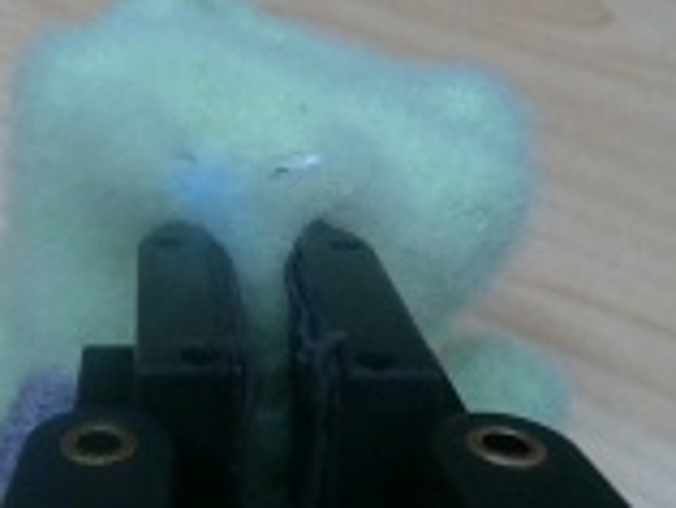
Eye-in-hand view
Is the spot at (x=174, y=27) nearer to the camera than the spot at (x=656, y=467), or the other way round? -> spot at (x=174, y=27)
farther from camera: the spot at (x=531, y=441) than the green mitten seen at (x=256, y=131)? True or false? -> false
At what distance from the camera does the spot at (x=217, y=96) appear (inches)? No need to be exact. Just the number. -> 4
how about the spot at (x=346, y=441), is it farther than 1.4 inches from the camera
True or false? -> true
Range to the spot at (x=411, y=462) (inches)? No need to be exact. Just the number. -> 3
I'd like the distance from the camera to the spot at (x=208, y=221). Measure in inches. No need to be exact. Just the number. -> 4
